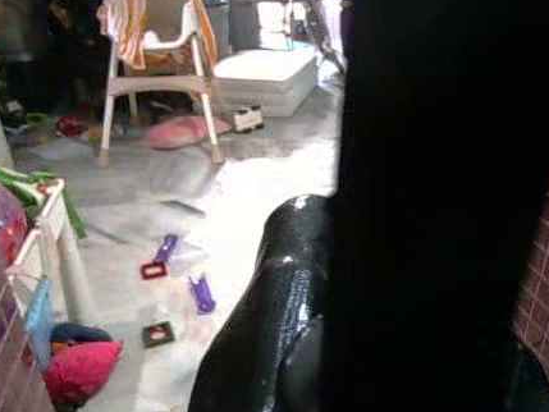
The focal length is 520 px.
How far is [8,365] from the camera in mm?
734

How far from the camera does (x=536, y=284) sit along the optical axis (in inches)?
35.25

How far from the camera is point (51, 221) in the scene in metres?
1.127

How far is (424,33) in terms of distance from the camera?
5.0cm

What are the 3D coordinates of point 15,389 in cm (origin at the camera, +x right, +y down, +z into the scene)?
(-36.2, 25.8, 75.4)

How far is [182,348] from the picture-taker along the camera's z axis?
128.1cm

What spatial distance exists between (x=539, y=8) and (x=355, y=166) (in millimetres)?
24

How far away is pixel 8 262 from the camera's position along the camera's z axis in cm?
91.7

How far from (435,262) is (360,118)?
0.018 metres

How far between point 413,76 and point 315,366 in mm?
36

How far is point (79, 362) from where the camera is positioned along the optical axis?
1.164 m

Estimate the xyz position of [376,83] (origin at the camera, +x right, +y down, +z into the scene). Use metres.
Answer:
(0.010, -0.012, 0.052)

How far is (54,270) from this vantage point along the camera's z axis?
125.1 cm

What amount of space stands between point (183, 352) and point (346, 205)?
1282mm

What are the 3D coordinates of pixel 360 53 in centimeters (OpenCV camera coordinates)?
(0.9, -1.5, 5.2)

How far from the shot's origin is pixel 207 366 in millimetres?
78

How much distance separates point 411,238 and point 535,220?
0.013 m
